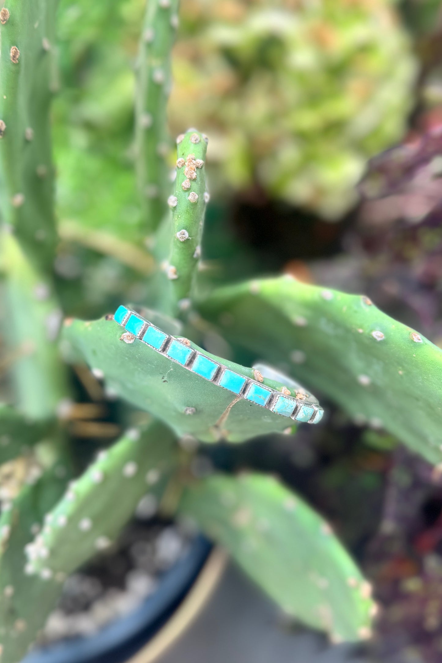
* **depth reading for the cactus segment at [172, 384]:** 20.8 cm
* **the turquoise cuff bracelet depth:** 19.5 cm
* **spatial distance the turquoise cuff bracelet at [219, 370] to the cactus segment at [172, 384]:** 1.9 cm
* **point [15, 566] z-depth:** 27.2 cm
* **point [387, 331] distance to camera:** 22.3 cm
